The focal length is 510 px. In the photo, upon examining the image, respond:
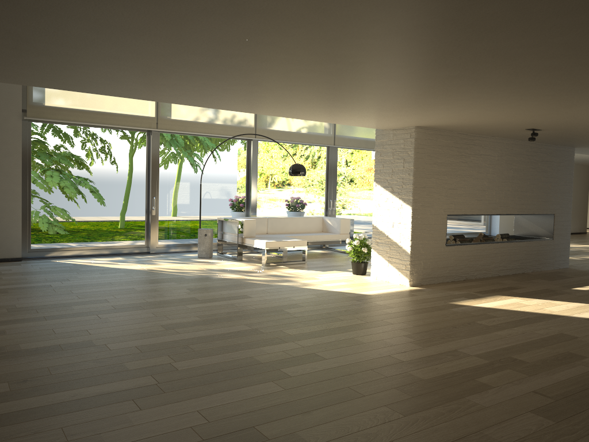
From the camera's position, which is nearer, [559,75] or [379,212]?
[559,75]

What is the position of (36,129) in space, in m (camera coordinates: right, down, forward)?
(-3.88, -1.27, 7.67)

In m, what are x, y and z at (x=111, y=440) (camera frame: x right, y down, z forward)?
(-0.81, 1.01, 2.27)

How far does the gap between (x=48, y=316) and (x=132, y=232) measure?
4277 millimetres

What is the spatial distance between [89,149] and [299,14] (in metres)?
6.61

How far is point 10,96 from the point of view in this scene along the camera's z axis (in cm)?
726

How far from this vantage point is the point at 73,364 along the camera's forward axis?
10.6 feet

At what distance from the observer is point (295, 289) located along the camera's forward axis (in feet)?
19.4

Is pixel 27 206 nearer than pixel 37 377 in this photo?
No

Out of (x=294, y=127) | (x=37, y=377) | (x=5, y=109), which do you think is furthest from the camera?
(x=294, y=127)

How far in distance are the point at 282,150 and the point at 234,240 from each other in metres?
2.41

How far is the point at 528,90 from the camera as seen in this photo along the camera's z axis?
3.91 meters

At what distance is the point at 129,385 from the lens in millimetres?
2912

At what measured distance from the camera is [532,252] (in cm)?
771

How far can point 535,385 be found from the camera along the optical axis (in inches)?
121

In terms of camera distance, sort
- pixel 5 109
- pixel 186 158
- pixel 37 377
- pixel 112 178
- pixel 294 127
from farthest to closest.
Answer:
pixel 294 127
pixel 186 158
pixel 112 178
pixel 5 109
pixel 37 377

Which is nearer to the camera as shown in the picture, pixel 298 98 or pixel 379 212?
pixel 298 98

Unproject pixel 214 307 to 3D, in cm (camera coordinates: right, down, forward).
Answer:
(-76, 89, 487)

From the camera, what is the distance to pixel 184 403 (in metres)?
2.68

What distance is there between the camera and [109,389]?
2839 millimetres

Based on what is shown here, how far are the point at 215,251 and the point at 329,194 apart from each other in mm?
2798

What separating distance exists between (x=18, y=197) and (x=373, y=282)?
205 inches

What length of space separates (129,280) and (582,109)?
5.18 metres
